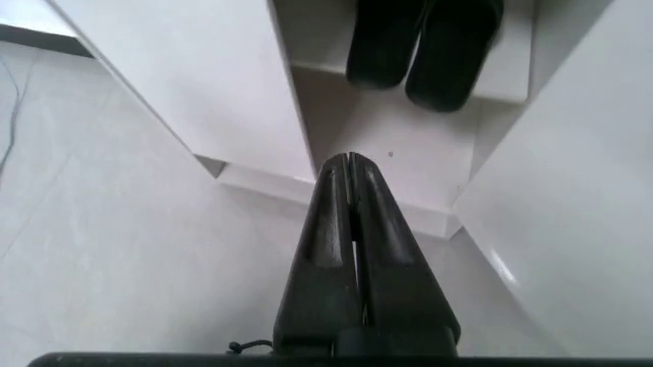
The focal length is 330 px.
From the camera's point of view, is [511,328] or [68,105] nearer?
[511,328]

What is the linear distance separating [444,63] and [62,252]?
100.3 centimetres

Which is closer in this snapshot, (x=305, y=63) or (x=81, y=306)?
(x=305, y=63)

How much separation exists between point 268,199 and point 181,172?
0.928 ft

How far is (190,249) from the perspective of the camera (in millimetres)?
826

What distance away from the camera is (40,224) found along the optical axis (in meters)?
0.91

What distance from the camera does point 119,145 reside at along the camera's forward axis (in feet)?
3.27

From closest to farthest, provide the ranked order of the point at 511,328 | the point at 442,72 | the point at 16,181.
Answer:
the point at 442,72
the point at 511,328
the point at 16,181

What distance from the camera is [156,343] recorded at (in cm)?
74.7

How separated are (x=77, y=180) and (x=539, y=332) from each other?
1.23 metres

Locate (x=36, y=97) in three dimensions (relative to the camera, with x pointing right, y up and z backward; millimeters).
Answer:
(-964, 283, -1115)

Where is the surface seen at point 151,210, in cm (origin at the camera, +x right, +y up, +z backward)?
(-45.9, -7.7, -88.9)

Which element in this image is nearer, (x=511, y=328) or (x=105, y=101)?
(x=511, y=328)

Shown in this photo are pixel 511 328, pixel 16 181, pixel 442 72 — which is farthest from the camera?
pixel 16 181

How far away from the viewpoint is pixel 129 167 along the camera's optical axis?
0.96 metres

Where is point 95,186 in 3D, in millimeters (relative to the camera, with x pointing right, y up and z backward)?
(-652, -13, -949)

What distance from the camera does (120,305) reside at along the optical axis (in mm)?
792

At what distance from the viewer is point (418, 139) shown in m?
0.70

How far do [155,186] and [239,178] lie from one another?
24.9 cm

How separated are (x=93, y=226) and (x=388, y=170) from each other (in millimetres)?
790

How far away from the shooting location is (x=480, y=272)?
0.72 metres

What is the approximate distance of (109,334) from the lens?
768 millimetres

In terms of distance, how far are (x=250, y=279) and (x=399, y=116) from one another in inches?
19.78
